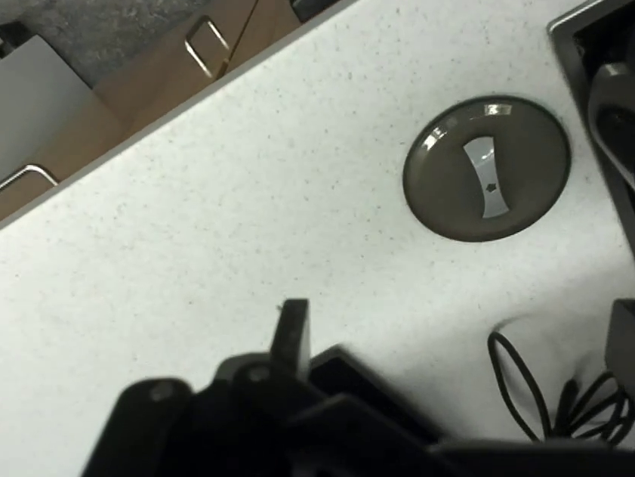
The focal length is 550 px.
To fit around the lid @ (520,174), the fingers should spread 11cm.
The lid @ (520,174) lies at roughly 37cm from the camera.
